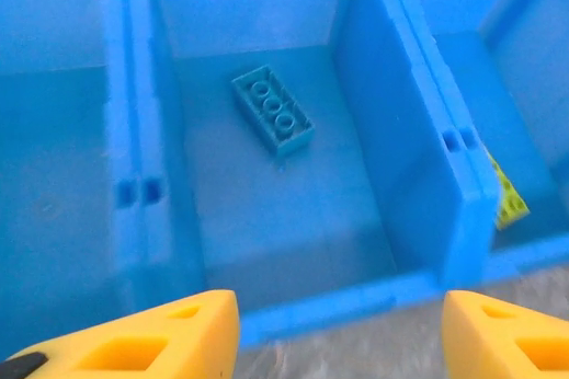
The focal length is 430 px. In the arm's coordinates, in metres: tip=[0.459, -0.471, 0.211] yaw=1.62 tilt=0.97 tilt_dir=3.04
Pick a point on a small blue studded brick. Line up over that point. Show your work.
Small blue studded brick: at (269, 106)
Where the gripper would land: (274, 360)
Gap right in the image ≈ -0.017 m
Gap up in the image ≈ 0.167 m
Image right, in the arm's axes = (cos(yaw), sin(yaw)) = (cos(1.62), sin(1.62)) = (-0.049, 0.999)
Image up, in the arm's axes = (-sin(yaw), cos(yaw)) = (-0.999, -0.049)
Move = gap right · image right + gap up · image up = -0.017 · (-0.049, 0.999) + 0.167 · (-0.999, -0.049) = (-0.166, -0.025) m
New position = tip + move = (0.459, -0.471) + (-0.166, -0.025) = (0.293, -0.496) m
Distance to move = √((-0.166)² + (-0.025)²) = 0.168 m
Lined up before the move (within 0.02 m)? 0.168 ≥ 0.02, so no
